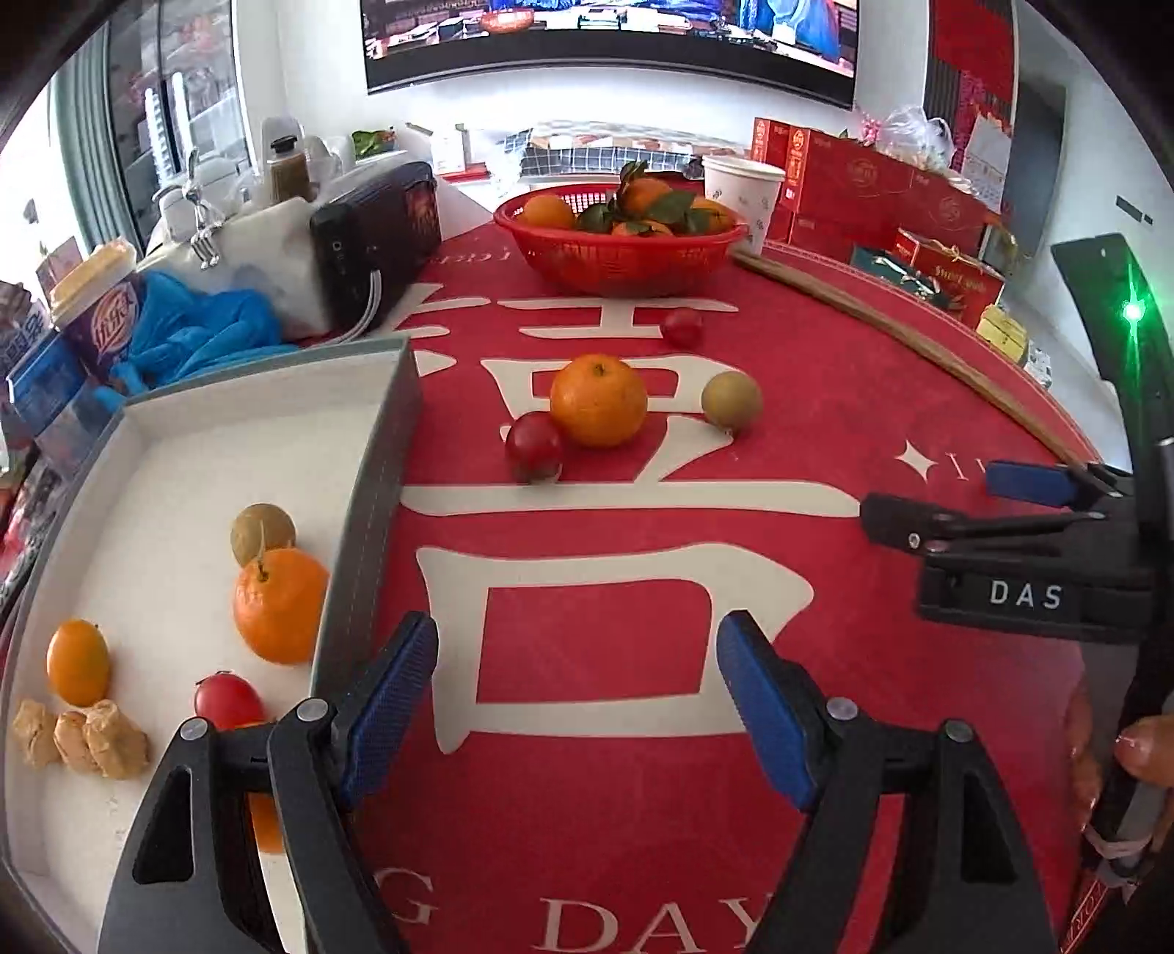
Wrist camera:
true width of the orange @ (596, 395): 3.6 centimeters
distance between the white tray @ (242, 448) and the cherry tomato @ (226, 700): 14.2 centimeters
